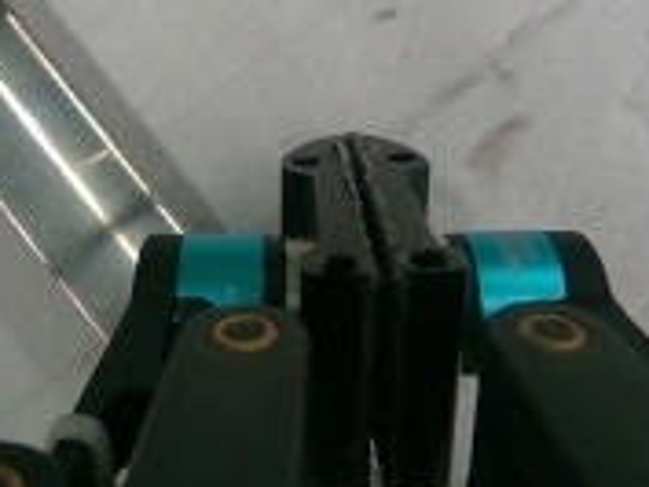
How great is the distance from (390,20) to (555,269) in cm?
5.1

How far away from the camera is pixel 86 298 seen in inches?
4.36

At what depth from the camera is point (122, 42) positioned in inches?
4.49

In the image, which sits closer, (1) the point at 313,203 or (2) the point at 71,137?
(1) the point at 313,203

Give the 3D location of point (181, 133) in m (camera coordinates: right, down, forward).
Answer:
(-0.021, -0.016, 0.113)

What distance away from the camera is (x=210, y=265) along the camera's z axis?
0.082 meters

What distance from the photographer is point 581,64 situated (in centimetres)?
11.6

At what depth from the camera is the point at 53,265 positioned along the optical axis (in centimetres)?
11.1

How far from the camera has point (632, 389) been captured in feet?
0.215

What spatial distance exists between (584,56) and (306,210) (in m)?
0.053

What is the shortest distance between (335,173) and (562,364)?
0.032 m

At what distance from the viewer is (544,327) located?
0.074 metres

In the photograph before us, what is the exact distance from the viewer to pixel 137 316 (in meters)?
0.079

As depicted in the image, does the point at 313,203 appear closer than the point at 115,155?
Yes

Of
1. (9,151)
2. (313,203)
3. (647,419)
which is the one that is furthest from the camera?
(9,151)

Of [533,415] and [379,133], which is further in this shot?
[379,133]

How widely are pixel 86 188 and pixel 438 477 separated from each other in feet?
0.204

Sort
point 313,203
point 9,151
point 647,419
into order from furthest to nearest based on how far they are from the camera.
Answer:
point 9,151
point 313,203
point 647,419

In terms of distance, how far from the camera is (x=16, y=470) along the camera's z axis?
5.8 cm

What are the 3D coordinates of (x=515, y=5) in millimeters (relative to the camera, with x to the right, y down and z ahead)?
(28, -35, 117)

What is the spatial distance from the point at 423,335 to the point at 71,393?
5.6 centimetres

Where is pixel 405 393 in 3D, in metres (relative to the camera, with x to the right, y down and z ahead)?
(0.008, 0.014, 0.079)

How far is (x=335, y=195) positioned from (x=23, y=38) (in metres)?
0.059
